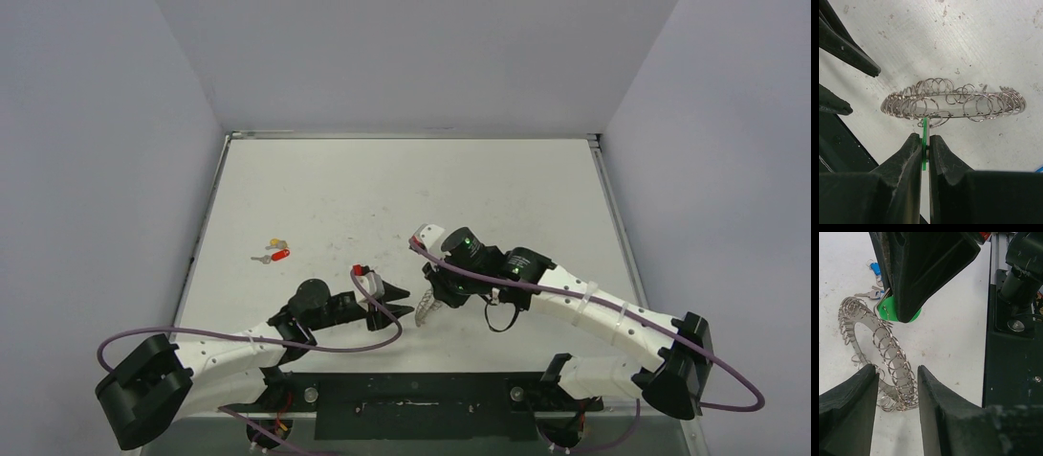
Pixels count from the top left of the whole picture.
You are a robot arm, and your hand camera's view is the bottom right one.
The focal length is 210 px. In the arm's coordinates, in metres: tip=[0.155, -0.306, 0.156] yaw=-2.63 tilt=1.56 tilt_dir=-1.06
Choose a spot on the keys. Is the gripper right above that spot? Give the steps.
Keys: at (889, 309)
Spot straight below the gripper: (894, 428)
Offset right in the picture ≈ -0.007 m
Offset up in the picture ≈ 0.046 m
Picture right, in the arm's axes = (cos(yaw), sin(yaw)) = (cos(-2.63), sin(-2.63)) = (-0.872, -0.490)
Picture up, in the arm's axes = (-sin(yaw), cos(yaw)) = (0.490, -0.872)
Move = offset right · picture right + offset up · picture up = -0.007 · (-0.872, -0.490) + 0.046 · (0.490, -0.872) = (0.029, -0.037) m
New position = tip + move = (0.155, -0.306) + (0.029, -0.037) = (0.184, -0.343) m
Distance to move = √(0.029² + (-0.037)²) = 0.047 m
Lined up (within 0.02 m)? 0.047 ≥ 0.02, so no
